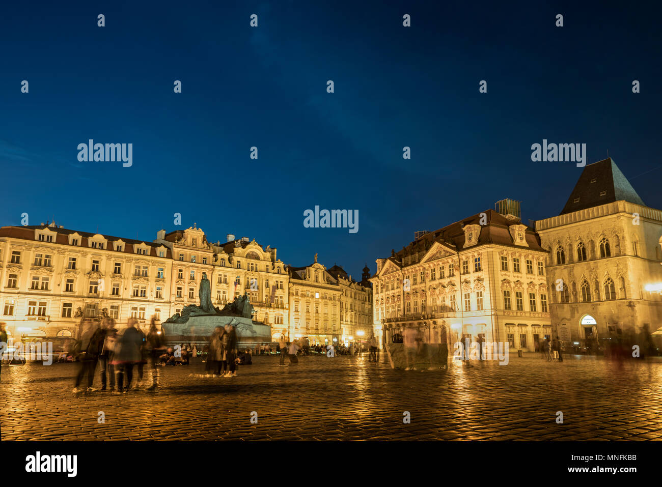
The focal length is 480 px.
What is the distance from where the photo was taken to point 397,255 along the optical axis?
69938 millimetres

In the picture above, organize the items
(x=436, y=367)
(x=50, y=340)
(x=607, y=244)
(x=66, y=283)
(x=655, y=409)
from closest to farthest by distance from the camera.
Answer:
1. (x=655, y=409)
2. (x=436, y=367)
3. (x=50, y=340)
4. (x=607, y=244)
5. (x=66, y=283)

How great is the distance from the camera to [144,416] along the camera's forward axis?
819 cm

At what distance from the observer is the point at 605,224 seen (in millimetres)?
48531

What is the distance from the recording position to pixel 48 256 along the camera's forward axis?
57.0 m

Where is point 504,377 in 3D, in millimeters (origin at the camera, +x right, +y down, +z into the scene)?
(6029, 4657, 16797)

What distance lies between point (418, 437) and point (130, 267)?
62.4 m

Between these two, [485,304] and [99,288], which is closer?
[485,304]

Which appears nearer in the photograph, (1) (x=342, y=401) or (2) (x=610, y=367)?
(1) (x=342, y=401)

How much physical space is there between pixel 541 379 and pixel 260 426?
11752 millimetres

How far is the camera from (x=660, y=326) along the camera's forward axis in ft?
146

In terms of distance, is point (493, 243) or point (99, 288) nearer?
point (493, 243)

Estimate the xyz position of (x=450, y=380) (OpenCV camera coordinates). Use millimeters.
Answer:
(3789, 4363, 15328)

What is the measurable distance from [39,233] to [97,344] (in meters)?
52.6

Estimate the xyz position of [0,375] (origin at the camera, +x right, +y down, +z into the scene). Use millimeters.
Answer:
(-11739, 4706, 17172)

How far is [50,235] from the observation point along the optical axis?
5741cm

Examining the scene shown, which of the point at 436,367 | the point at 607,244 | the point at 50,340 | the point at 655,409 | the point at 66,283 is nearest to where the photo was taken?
the point at 655,409

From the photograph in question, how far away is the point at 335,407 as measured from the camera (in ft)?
30.9

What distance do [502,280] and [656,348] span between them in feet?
50.9

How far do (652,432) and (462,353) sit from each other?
110ft

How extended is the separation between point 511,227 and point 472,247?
544 centimetres

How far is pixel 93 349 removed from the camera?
39.8 feet
